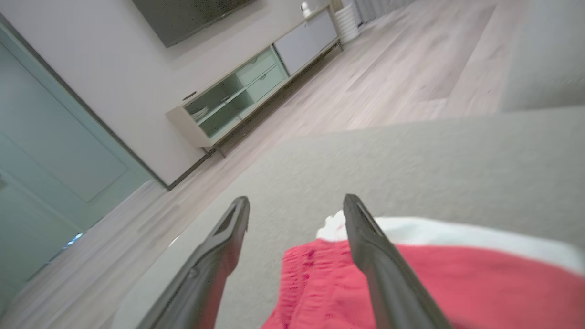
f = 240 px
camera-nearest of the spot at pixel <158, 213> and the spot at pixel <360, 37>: The spot at pixel <158, 213>.
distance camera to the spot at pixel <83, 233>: 2.20 m.
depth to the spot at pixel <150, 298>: 0.32 m.
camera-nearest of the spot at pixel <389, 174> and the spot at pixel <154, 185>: The spot at pixel <389, 174>.
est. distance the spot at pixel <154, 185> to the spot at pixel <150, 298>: 2.43 m.
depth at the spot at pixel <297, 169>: 0.37 m.
